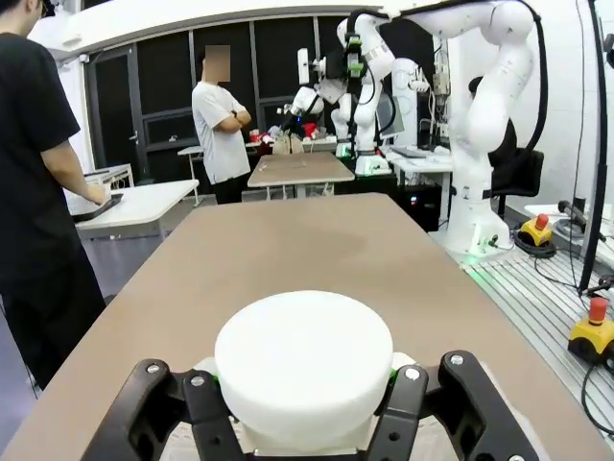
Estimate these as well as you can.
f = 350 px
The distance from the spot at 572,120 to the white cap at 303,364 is three hundred seven centimetres.
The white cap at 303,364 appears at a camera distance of nine centimetres.
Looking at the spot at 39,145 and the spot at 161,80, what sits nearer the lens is the spot at 39,145.
